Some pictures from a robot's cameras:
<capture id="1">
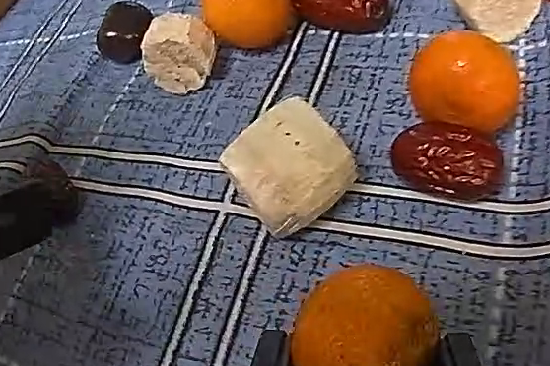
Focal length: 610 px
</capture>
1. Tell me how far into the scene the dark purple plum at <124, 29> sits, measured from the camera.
236 millimeters
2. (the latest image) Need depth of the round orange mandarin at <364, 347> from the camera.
105 millimeters
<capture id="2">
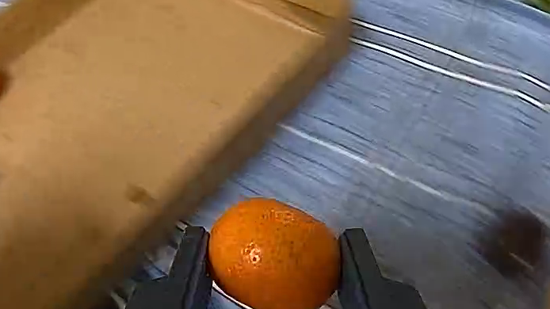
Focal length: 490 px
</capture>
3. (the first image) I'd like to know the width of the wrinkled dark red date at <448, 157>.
20 millimeters
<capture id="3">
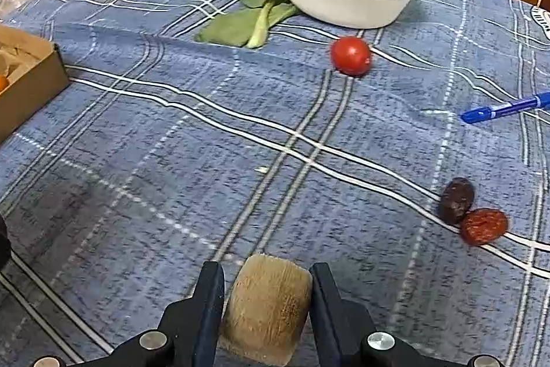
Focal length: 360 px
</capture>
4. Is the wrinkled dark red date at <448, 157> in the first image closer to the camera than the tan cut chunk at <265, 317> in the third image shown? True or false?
false
